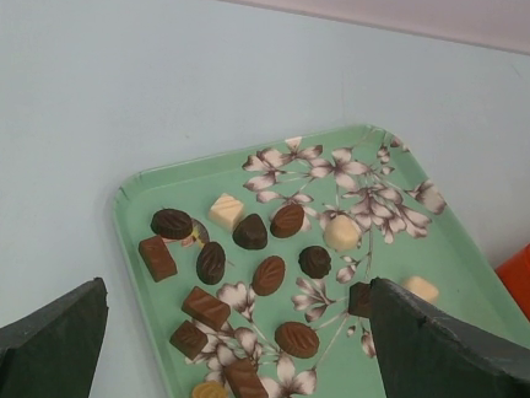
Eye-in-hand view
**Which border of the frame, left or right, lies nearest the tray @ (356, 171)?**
Right.

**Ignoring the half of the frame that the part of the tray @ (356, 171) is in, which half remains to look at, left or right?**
Left.

